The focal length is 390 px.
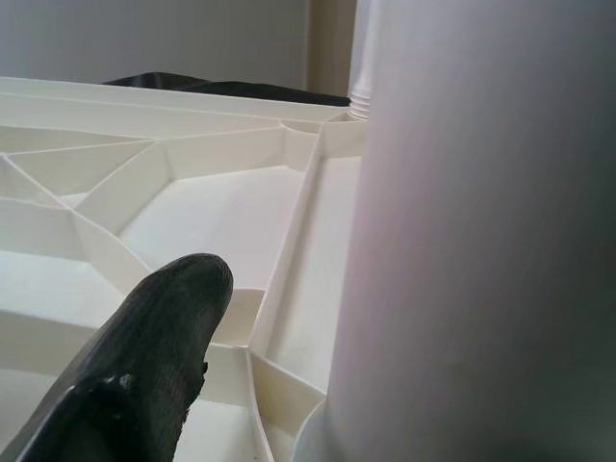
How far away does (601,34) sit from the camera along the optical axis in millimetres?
61

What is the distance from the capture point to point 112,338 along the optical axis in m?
0.062

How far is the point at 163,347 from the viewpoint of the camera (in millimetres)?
65

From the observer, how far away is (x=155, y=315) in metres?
0.069

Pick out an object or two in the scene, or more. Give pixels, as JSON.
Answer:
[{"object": "leg", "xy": [482, 232]}]

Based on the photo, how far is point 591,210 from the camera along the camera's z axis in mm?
49

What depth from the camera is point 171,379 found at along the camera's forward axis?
6.4cm

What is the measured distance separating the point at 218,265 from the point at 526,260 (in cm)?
6.0

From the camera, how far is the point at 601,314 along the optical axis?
55 mm

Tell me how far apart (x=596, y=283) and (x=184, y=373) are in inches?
2.55

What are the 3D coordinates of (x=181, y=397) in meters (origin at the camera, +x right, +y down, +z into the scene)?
(-0.021, 0.029, 0.066)

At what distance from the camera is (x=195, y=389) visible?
0.241 feet

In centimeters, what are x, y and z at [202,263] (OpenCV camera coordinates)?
(-2.2, 0.8, 8.3)

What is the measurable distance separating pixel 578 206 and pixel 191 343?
0.213 feet
